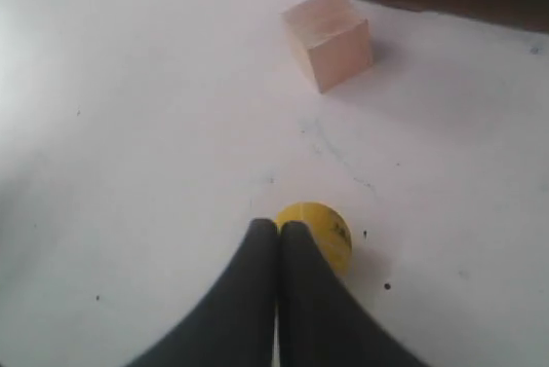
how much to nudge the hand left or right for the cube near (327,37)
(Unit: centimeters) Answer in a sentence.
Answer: For the fingers to line up with the cube near (327,37), the hand should shift 4.6 centimeters to the right.
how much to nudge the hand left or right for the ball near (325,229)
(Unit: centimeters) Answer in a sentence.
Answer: For the fingers to line up with the ball near (325,229), the hand should shift 3.4 centimeters to the right.
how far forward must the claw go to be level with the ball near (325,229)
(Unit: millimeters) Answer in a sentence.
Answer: For the fingertips to be even with the ball near (325,229), the arm must advance 189 millimeters.
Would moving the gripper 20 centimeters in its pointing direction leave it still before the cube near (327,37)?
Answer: Yes.
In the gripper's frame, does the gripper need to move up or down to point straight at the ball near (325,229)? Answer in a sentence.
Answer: In the end effector's frame, pointing straight at the ball near (325,229) requires the gripper to move down.
